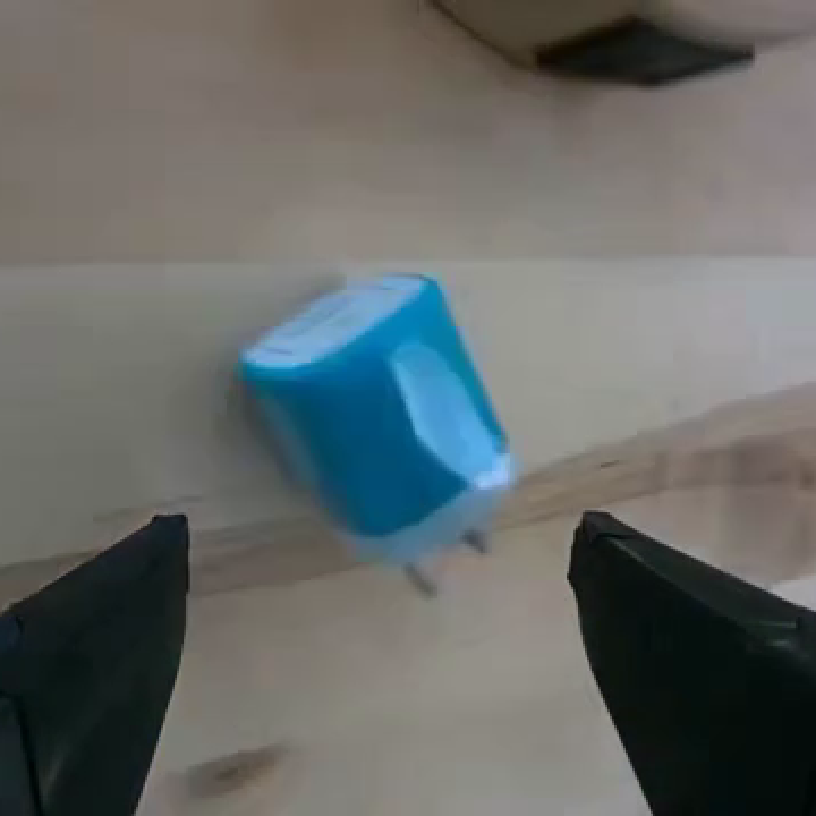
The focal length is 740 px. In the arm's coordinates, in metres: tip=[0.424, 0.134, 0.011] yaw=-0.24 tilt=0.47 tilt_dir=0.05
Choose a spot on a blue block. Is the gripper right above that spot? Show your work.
Blue block: pixel (379, 409)
Spot straight below the gripper: (385, 543)
Gap right in the image ≈ -0.007 m
Gap up in the image ≈ 0.023 m
Image right, in the arm's axes = (cos(yaw), sin(yaw)) = (cos(-0.24), sin(-0.24)) = (0.971, -0.238)
Image up, in the arm's axes = (-sin(yaw), cos(yaw)) = (0.238, 0.971)
Move = gap right × image right + gap up × image up = -0.007 × (0.971, -0.238) + 0.023 × (0.238, 0.971) = (-0.001, 0.024) m
Target = tip + move = (0.424, 0.134) + (-0.001, 0.024) = (0.423, 0.158) m
Distance to move = √((-0.001)² + 0.024²) = 0.024 m
Lined up (within 0.02 m)? 0.024 ≥ 0.02, so no
